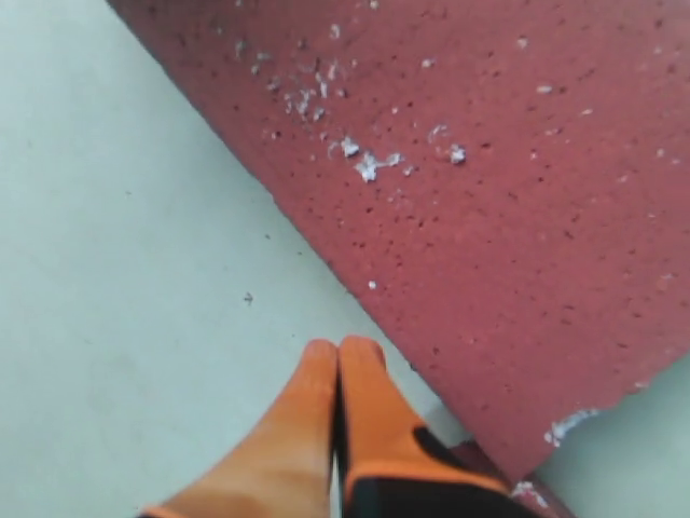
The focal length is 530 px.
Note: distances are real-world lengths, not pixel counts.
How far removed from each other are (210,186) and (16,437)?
5.23 inches

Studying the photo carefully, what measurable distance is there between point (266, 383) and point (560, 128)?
14.1cm

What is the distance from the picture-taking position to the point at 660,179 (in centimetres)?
14.6

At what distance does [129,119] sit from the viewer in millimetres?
206

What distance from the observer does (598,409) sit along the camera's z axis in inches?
6.00

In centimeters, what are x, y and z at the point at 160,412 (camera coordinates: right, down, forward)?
(-7.4, 7.1, 21.6)

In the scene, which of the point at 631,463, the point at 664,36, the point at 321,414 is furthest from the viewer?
the point at 631,463

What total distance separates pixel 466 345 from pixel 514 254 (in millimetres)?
30

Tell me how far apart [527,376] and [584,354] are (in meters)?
0.017

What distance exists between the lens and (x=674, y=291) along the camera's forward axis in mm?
148

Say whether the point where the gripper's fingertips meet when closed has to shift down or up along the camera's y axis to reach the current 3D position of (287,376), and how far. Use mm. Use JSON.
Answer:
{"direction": "down", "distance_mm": 23}

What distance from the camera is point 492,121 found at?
14.8 centimetres

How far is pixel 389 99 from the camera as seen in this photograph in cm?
15.0

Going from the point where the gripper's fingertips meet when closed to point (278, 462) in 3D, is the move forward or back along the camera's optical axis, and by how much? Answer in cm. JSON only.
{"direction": "back", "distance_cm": 5.0}

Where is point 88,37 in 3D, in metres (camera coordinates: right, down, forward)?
(-0.097, -0.076, 0.205)

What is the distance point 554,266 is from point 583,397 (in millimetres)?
39

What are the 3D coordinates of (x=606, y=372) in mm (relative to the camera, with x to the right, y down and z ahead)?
(74, 38, 151)

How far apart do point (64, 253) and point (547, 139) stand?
18.4 cm

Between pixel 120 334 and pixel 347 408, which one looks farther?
pixel 120 334

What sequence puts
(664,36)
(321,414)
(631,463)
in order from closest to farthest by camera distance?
(321,414) → (664,36) → (631,463)

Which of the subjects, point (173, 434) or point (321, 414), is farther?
point (173, 434)

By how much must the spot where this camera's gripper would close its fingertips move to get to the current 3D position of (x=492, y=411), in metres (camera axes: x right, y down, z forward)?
(0.043, 0.019, 0.034)

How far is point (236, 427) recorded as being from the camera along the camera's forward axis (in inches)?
8.39

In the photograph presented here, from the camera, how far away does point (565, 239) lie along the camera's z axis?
0.149m

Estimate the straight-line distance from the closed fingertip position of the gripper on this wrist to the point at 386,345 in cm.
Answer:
8.8

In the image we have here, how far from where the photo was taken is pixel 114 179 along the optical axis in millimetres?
209
